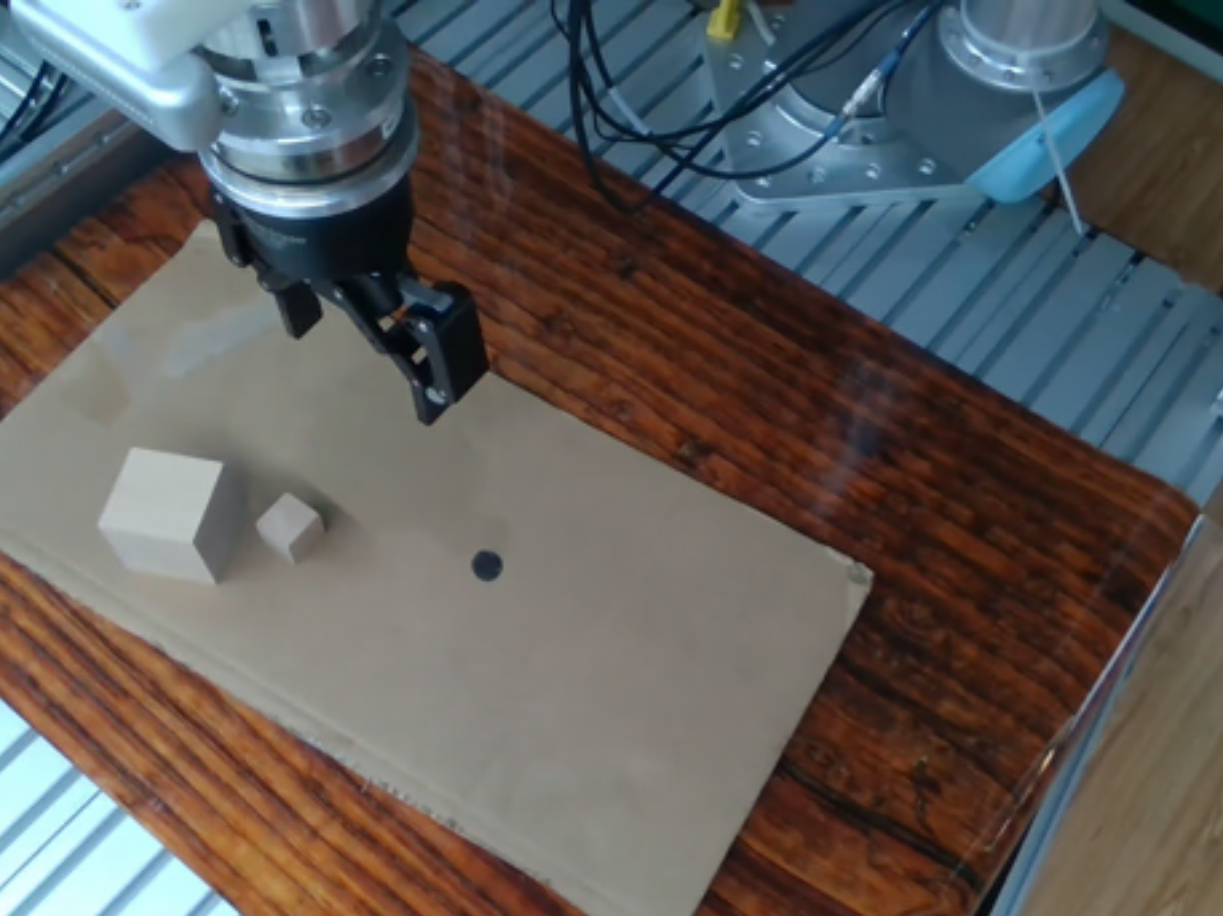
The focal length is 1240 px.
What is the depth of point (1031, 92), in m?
0.828
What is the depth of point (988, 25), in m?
0.807
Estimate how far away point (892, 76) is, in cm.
90.9
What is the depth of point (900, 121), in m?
0.934
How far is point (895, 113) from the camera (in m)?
0.931
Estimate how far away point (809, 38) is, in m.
0.955
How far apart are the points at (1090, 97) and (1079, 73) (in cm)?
2.3
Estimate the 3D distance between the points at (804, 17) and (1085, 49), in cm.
22.3
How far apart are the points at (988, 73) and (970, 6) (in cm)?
4.5
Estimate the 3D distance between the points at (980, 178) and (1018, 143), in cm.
4.5
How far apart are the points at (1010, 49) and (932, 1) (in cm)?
10.3
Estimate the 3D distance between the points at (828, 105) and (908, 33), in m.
0.106
